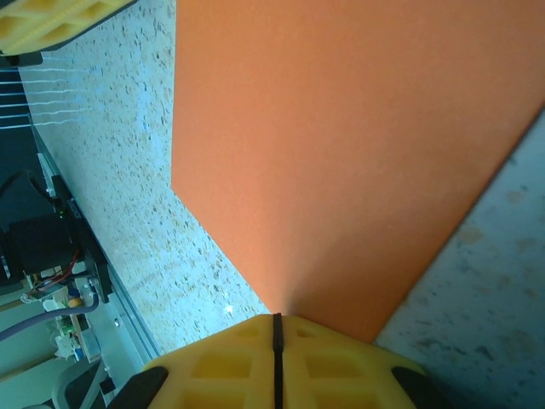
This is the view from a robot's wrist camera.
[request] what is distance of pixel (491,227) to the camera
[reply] 0.047 metres
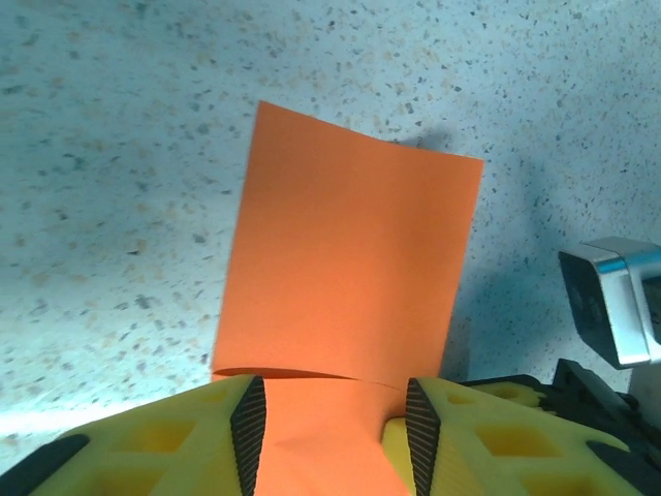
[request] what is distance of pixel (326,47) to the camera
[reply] 0.143 metres
